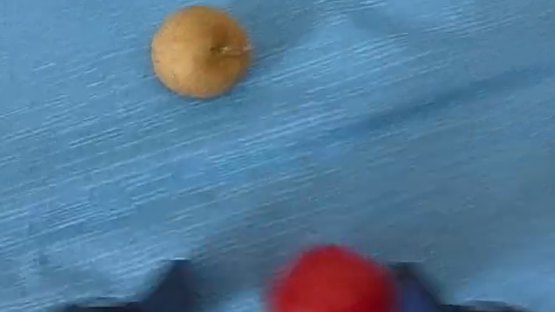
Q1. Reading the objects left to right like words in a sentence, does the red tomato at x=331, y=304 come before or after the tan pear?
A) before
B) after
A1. B)

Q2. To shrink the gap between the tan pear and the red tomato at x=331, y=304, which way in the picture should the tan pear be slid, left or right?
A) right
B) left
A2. A)

